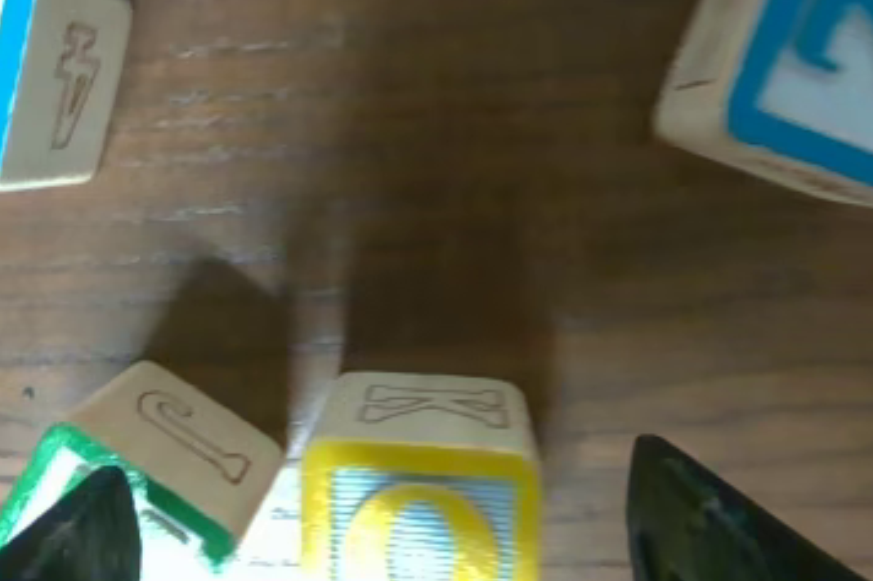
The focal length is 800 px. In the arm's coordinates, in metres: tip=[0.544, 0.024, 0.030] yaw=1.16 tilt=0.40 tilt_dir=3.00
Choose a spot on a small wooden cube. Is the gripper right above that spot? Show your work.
Small wooden cube: pixel (423, 457)
Going straight down, the gripper lands at: (362, 500)
Error right in the picture ≈ 0.007 m
Error up in the picture ≈ 0.005 m
Picture right, in the arm's axes = (cos(yaw), sin(yaw)) = (cos(1.16), sin(1.16)) = (0.399, 0.917)
Picture up, in the arm's axes = (-sin(yaw), cos(yaw)) = (-0.917, 0.399)
Move = error right × picture right + error up × picture up = 0.007 × (0.399, 0.917) + 0.005 × (-0.917, 0.399) = (-0.002, 0.008) m
New position = tip + move = (0.544, 0.024) + (-0.002, 0.008) = (0.542, 0.032) m
Distance to move = √((-0.002)² + 0.008²) = 0.008 m
Lined up (within 0.02 m)? 0.008 < 0.02, so yes
